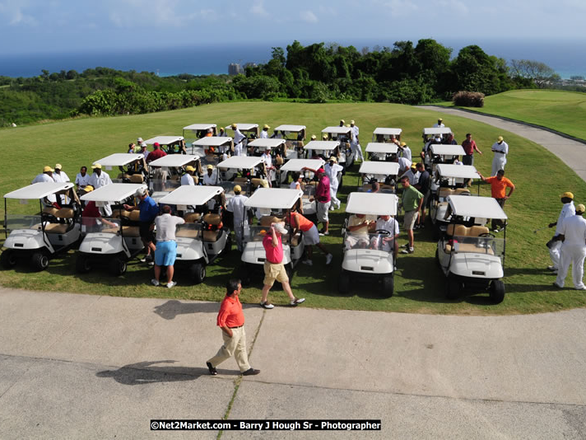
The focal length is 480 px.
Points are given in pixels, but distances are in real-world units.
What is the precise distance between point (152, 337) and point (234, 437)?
9.28 ft

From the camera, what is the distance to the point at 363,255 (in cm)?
952

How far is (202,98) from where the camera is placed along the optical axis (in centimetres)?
4653

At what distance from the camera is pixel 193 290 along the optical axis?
984 cm

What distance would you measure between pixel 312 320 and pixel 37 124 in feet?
111

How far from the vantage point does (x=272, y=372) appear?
7.22 metres

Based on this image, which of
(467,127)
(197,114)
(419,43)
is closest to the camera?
(467,127)

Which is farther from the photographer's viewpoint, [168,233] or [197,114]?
[197,114]

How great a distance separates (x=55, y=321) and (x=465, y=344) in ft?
23.7

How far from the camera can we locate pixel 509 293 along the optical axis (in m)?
9.61

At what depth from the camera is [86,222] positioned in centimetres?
1070

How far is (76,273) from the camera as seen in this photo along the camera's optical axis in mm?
10728

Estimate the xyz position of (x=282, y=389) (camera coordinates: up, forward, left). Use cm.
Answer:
(-242, 684, 15)

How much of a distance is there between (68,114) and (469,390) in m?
46.1

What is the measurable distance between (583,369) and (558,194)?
1085 centimetres

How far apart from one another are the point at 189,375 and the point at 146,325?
1.79 m

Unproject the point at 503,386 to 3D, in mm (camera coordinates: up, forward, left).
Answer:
(-2383, 6868, -3022)

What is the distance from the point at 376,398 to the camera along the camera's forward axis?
664 centimetres

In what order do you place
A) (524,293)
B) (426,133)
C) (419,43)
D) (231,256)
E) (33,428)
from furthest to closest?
1. (419,43)
2. (426,133)
3. (231,256)
4. (524,293)
5. (33,428)

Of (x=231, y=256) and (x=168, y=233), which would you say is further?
(x=231, y=256)

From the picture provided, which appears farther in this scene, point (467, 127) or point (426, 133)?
point (467, 127)

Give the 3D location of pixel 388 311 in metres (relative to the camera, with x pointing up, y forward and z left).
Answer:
(-1.72, 8.95, -1.80)

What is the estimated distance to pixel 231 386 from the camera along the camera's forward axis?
693 centimetres
